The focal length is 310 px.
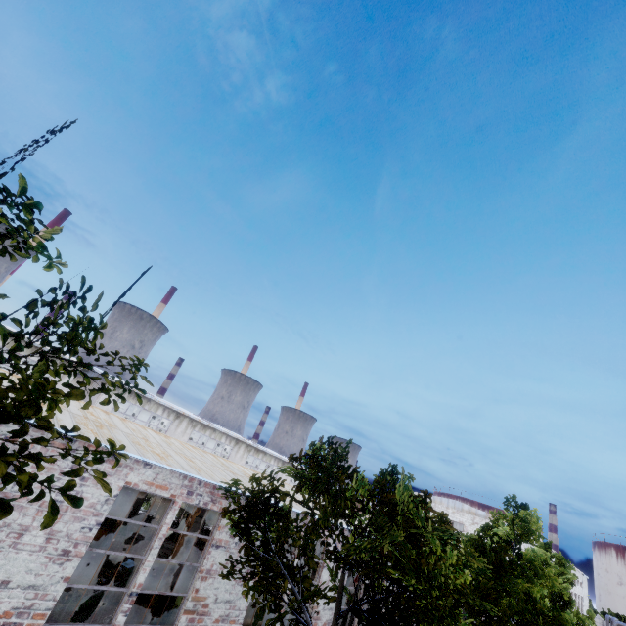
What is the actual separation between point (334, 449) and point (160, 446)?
7.08m

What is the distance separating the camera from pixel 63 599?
1023 centimetres

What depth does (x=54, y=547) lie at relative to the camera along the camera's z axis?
25.1 ft

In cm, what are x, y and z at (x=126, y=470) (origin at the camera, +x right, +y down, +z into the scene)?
(-530, 449, 890)

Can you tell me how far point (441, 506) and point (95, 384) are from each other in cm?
5183

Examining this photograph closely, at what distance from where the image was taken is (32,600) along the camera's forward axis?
730 cm

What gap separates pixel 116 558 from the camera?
49.4ft

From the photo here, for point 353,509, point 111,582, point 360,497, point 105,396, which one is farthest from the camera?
point 105,396

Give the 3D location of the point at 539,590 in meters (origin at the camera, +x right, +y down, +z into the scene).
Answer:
(12.45, 15.24, 17.20)

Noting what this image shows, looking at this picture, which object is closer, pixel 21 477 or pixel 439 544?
pixel 21 477

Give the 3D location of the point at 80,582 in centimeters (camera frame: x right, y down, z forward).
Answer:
(-887, 1028, 1195)

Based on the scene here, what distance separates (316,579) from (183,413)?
73.4 ft

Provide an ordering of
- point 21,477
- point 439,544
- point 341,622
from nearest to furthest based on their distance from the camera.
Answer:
point 21,477
point 439,544
point 341,622

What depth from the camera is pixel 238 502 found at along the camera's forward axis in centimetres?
759

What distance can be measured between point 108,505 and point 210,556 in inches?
159

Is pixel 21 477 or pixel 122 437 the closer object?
pixel 21 477

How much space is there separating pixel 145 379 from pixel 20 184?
2.69 meters

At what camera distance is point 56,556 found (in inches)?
302

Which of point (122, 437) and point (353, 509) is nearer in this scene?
point (353, 509)

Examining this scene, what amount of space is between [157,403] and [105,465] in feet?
79.6

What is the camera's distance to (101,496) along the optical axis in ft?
27.6

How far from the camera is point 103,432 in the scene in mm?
9742

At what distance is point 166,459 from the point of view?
10.5 m
